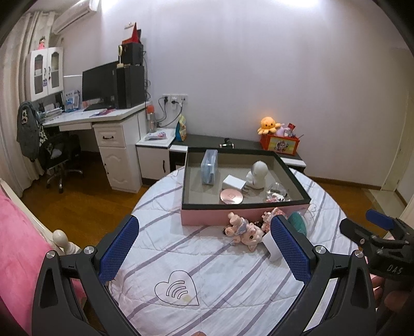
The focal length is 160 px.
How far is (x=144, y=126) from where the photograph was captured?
1347mm

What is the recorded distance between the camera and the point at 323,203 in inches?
13.82

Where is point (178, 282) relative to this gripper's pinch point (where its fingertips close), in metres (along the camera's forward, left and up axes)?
(0.067, 0.038, -0.137)

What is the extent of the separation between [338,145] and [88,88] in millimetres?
2855

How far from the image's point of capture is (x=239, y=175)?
44.7 cm

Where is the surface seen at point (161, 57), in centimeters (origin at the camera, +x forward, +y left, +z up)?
(116.4, 38.3, 103.6)

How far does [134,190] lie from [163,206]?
1147mm

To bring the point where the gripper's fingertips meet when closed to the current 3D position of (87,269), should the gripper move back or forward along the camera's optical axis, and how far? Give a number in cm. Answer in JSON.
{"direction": "back", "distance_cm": 8.5}

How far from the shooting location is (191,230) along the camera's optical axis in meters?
0.288

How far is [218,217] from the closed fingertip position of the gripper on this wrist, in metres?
0.170

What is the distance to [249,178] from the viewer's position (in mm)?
397

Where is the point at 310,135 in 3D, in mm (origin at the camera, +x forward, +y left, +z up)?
(1371, -1130, 363)

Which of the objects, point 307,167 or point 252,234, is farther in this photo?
point 307,167

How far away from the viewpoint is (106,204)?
120.6 cm

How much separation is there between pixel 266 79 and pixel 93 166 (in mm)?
2157

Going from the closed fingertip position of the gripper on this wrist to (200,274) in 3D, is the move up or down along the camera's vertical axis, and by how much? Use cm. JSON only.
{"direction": "down", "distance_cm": 13.0}

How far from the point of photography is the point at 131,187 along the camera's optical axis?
4.374 ft

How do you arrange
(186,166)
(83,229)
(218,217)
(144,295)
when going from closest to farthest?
(144,295), (218,217), (186,166), (83,229)

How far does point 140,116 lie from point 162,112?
0.260 metres

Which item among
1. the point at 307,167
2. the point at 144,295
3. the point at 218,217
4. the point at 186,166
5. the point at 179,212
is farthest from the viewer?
the point at 307,167

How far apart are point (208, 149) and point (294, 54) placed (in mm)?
1389

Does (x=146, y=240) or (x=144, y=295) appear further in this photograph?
(x=146, y=240)

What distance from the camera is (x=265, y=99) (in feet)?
4.202

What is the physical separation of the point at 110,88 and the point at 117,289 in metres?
1.597

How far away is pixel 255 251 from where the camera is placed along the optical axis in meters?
0.250

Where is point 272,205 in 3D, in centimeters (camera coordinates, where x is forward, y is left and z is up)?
(28.1, -13.4, -6.8)

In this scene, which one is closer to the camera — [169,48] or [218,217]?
[218,217]
